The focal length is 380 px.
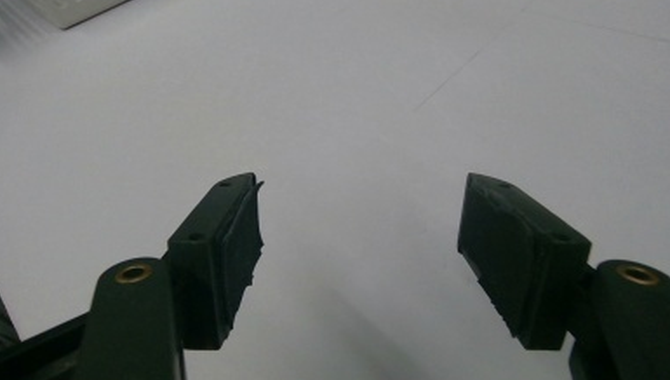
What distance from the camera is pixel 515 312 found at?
0.08 m

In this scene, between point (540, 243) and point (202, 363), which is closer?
point (540, 243)

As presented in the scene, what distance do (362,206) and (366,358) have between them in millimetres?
66

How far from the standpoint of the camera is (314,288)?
15.1 cm

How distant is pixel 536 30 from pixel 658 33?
0.223 ft

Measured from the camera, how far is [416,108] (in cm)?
21.3

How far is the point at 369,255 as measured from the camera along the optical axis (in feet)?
0.52

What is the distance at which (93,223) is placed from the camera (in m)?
0.18

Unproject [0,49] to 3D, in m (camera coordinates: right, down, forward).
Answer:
(-0.296, -0.124, 0.329)

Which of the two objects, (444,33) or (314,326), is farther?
(444,33)

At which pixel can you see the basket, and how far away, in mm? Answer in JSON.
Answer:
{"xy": [75, 2], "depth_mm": 338}

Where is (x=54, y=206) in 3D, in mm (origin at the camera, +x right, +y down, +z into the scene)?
(-148, 9, 196)

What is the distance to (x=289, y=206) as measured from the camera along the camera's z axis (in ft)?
0.59

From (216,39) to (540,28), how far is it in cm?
23.2

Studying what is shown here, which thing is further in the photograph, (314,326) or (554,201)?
(554,201)

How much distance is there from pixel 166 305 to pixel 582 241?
0.07 m

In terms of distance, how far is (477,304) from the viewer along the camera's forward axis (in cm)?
14.0

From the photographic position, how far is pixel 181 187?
0.639ft
